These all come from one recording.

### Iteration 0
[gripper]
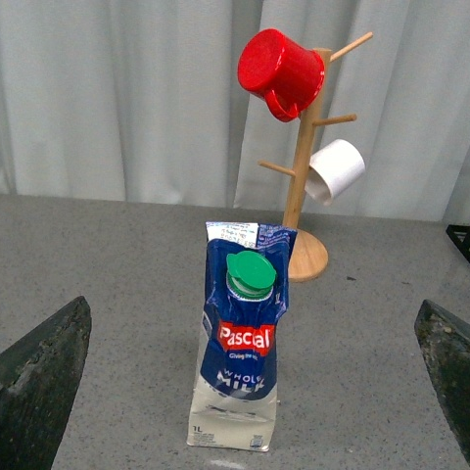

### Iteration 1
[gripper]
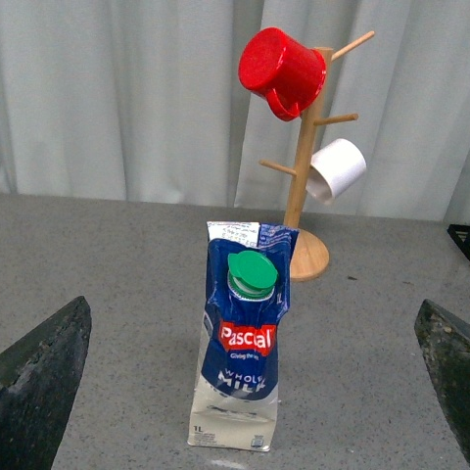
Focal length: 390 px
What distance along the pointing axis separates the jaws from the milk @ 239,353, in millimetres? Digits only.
103
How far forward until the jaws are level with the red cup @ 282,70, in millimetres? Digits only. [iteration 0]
343
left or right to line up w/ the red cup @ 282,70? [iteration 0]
right
